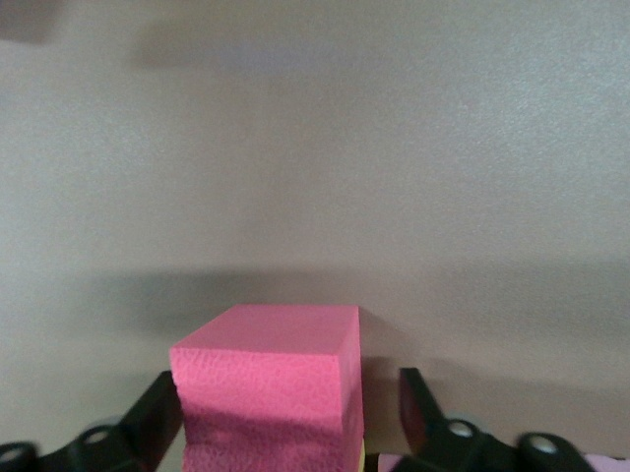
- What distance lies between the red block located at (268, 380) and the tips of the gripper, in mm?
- About 48 mm.
